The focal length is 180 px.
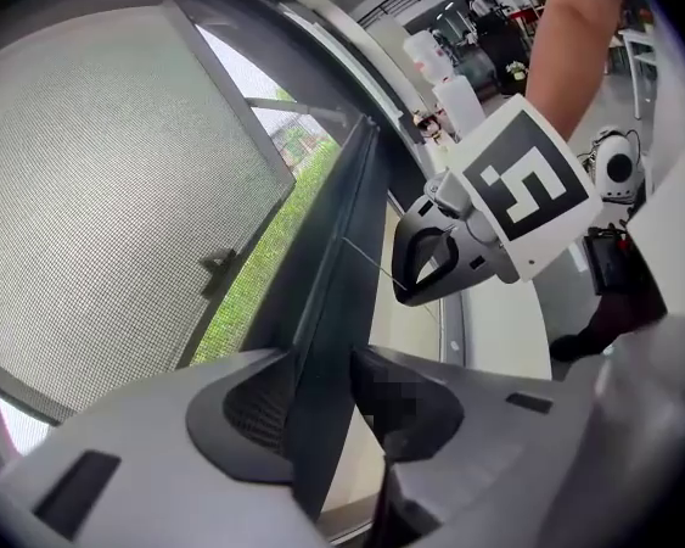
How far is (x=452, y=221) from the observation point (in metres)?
0.14

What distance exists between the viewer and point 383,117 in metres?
0.38

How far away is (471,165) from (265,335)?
6.13 inches

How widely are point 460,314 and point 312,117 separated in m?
0.85

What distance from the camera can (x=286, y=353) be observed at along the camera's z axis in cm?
8.8

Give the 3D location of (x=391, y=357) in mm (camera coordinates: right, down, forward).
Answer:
(23, 39, 82)

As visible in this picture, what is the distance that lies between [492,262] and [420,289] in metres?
0.07

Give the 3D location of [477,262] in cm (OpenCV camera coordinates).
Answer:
(11.1, -0.8, 13.4)

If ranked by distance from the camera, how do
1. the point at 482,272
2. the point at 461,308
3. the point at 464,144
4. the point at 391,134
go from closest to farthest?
the point at 464,144 < the point at 482,272 < the point at 391,134 < the point at 461,308

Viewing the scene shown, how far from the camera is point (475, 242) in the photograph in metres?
0.13

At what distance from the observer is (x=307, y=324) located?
4.63 inches

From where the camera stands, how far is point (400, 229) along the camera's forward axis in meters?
0.17

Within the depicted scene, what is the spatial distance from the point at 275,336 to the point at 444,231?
0.15m

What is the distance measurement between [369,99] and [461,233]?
45.8 cm

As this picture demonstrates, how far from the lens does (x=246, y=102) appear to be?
345 mm

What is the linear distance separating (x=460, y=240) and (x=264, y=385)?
0.534 feet

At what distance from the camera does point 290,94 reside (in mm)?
349

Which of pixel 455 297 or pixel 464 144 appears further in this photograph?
pixel 455 297

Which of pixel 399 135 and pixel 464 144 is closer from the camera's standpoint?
pixel 464 144

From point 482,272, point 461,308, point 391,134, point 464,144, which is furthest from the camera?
point 461,308

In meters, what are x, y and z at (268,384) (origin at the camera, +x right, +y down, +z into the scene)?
(-0.031, 0.049, 0.071)

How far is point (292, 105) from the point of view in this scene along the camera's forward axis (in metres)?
0.36
